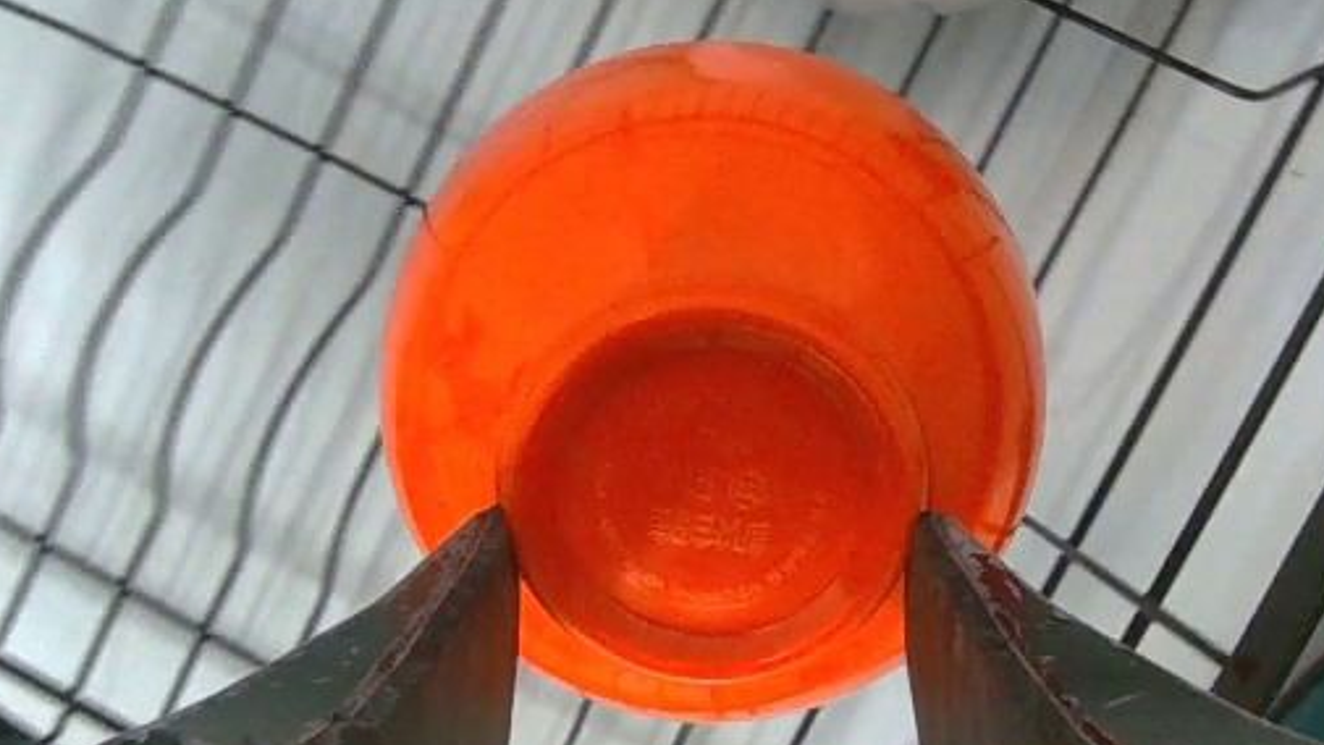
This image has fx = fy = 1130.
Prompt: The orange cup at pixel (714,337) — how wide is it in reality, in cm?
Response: 7.9 cm

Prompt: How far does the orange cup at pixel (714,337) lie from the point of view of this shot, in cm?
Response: 13.2 cm

